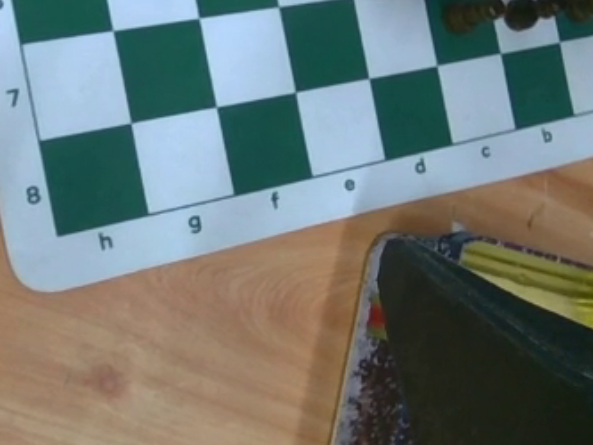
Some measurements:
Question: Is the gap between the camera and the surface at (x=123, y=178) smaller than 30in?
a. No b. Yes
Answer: b. Yes

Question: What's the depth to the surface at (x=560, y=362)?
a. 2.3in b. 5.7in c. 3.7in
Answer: c. 3.7in

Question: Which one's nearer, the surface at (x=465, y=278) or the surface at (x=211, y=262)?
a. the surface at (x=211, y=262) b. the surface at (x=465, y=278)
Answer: b. the surface at (x=465, y=278)

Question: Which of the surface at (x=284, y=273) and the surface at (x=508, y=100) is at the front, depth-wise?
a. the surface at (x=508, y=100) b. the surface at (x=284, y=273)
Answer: b. the surface at (x=284, y=273)

